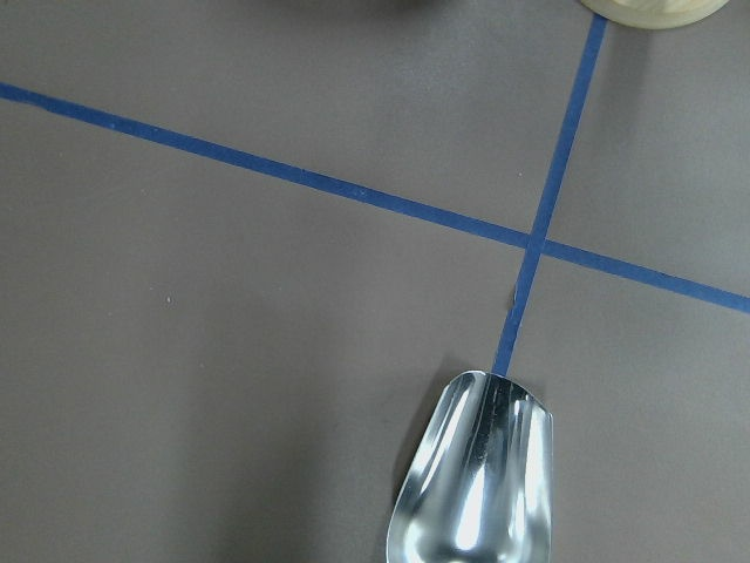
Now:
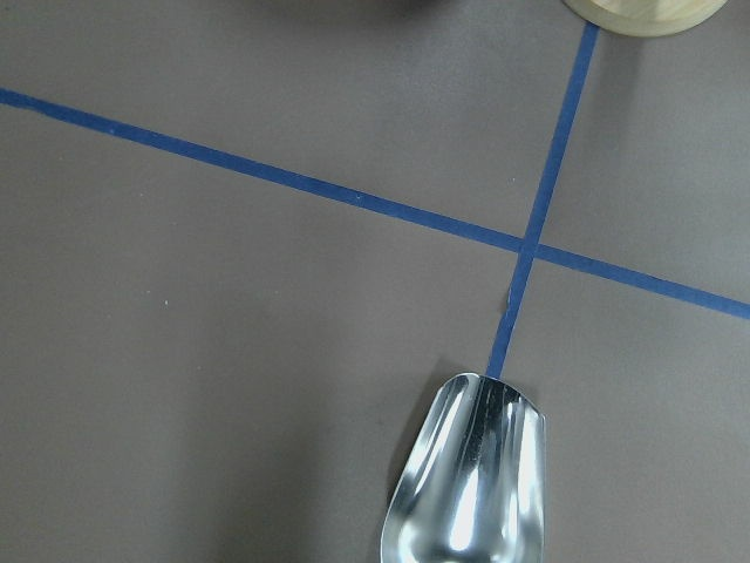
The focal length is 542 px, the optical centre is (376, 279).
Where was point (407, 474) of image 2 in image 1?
[413, 473]
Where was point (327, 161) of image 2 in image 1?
[331, 156]
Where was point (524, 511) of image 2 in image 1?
[531, 510]
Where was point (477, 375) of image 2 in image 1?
[483, 373]
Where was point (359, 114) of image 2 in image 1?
[363, 108]
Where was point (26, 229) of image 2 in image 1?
[26, 225]
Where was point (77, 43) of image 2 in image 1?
[77, 37]
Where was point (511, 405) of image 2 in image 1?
[518, 402]
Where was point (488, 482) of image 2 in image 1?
[494, 481]
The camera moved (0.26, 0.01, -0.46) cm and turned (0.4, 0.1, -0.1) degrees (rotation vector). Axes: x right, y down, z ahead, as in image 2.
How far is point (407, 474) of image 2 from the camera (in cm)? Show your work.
In image 1: (413, 473)
Lens distortion: small
With the camera's turn undone = (413, 473) rotated by (-0.4, -0.1, 0.1) degrees = (412, 477)
Parallax in x = 412 - 407 = 5 px, too small to triangulate
Depth ≈ 33.5 cm
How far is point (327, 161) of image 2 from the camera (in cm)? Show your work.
In image 1: (331, 156)
Lens distortion: small
With the camera's turn undone = (331, 156) rotated by (-0.4, -0.1, 0.1) degrees = (330, 160)
Parallax in x = 330 - 327 = 3 px, too small to triangulate
Depth ≈ 35.8 cm
